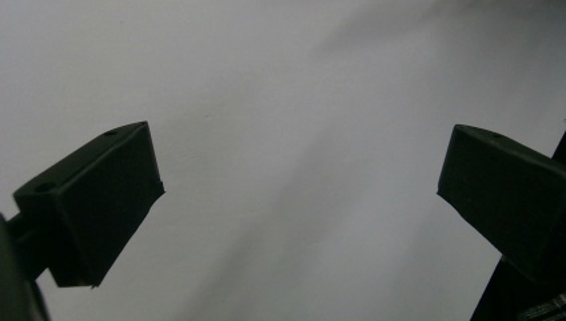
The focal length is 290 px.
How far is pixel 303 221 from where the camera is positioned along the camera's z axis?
16.5 cm

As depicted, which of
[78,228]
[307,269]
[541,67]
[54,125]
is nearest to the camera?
[78,228]

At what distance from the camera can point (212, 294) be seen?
14.9 centimetres

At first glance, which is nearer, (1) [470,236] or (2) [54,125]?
(1) [470,236]

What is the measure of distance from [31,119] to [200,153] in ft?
0.38

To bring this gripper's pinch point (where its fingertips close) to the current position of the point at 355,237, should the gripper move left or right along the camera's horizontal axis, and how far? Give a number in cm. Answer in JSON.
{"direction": "right", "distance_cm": 3.6}

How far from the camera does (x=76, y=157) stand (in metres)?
0.07

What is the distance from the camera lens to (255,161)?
179mm

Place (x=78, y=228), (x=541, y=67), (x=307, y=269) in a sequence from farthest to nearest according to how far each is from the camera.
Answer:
(x=541, y=67) → (x=307, y=269) → (x=78, y=228)

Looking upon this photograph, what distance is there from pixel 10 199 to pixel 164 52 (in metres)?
0.13

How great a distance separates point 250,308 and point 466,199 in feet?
0.37

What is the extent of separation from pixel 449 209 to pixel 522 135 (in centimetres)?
7.8

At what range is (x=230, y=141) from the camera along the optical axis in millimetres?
185

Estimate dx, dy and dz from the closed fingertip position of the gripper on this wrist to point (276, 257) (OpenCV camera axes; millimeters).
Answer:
(-8, 57, 49)

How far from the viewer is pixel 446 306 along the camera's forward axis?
0.15m

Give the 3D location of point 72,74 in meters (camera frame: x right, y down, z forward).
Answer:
(-0.150, -0.061, 0.204)

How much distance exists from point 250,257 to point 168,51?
16.0 cm

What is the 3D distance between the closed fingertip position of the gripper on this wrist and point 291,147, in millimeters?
76

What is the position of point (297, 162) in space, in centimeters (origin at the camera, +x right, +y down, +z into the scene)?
(0.9, 0.1, 18.0)

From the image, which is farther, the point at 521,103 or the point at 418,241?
the point at 521,103

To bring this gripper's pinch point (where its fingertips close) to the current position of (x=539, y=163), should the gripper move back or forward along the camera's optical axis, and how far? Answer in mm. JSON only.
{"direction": "back", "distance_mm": 45}

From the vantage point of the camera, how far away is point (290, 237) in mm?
161

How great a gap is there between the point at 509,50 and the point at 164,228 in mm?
275

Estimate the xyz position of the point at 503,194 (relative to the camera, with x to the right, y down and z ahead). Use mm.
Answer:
(55, 8, 71)

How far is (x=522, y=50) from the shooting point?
0.22 m

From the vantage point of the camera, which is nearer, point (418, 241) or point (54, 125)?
point (418, 241)

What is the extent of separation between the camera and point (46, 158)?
7.00 inches
